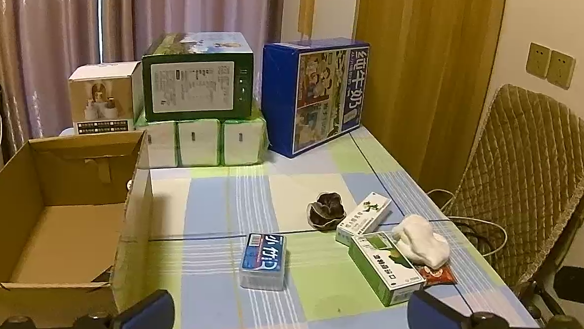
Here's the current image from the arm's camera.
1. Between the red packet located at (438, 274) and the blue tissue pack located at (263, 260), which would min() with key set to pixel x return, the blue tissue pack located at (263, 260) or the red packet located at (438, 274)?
the blue tissue pack
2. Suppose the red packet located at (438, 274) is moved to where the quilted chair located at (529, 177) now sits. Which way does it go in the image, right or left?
right
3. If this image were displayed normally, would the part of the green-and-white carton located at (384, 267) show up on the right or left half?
right
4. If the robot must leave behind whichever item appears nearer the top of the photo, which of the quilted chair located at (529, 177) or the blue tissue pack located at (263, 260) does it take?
the blue tissue pack
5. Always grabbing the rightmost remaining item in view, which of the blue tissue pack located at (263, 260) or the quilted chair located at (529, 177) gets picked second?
the blue tissue pack
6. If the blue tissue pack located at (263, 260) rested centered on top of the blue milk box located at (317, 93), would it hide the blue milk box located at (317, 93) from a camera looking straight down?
no
